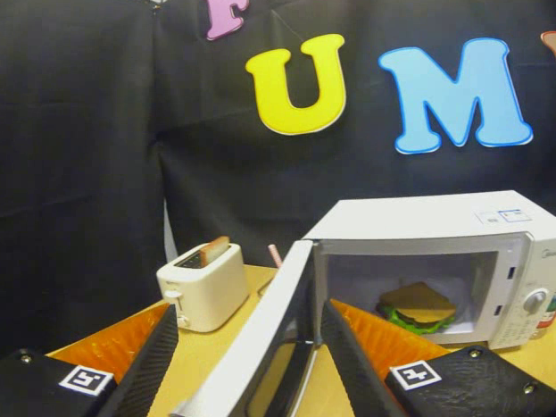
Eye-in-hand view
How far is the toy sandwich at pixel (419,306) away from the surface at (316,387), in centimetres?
21.6
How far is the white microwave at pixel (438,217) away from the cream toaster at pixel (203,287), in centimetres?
44.9
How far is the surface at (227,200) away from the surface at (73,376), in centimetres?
93.0
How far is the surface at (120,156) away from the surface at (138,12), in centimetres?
75.1
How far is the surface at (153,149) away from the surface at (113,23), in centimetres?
63.8
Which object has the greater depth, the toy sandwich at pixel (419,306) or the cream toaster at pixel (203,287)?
cream toaster
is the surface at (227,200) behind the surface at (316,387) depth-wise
Yes.
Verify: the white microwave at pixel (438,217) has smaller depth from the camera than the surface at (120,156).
Yes.
